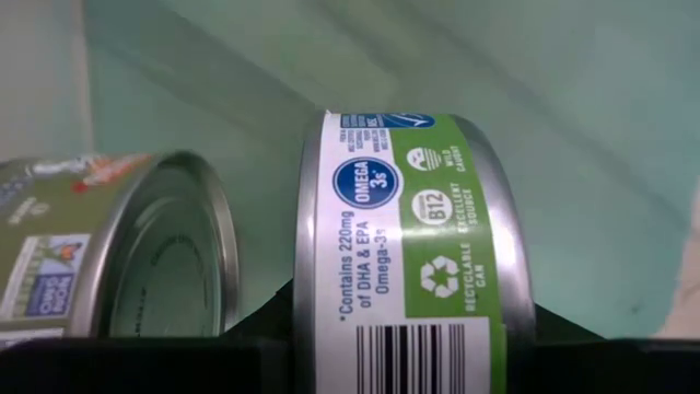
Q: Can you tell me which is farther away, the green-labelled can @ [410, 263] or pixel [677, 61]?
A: pixel [677, 61]
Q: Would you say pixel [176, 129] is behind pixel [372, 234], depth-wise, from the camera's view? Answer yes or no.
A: yes
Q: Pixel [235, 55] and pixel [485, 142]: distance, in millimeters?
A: 87 millimeters
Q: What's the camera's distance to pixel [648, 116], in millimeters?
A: 139 millimeters
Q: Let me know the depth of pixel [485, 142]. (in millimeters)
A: 81 millimeters
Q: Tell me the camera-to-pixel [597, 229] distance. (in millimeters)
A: 148 millimeters
